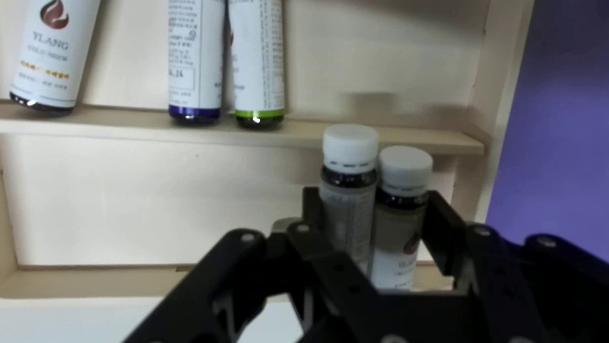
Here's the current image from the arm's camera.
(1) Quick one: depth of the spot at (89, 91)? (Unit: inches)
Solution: 6.9 in
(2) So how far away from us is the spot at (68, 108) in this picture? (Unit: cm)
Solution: 16.3 cm
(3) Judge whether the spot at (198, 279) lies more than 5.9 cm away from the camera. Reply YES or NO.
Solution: YES
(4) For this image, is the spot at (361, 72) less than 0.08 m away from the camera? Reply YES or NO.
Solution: NO
